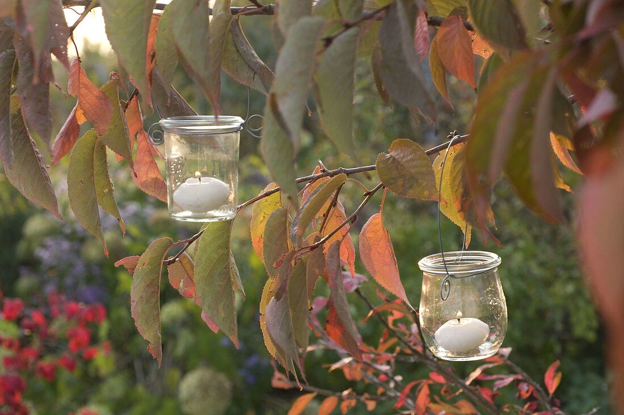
the white floating candle near column 201, row 194 distance from the point at column 338, row 97 - 12.8 in
the tree branch near column 311, row 180 depth estimate - 31.1 in
camera depth of the white floating candle near column 201, row 194 - 33.6 in
sensor-to-red leaf near column 339, row 307 distance - 25.3 in
which farther the point at column 338, row 97 vs the clear glass jar near column 463, row 306 - The clear glass jar near column 463, row 306
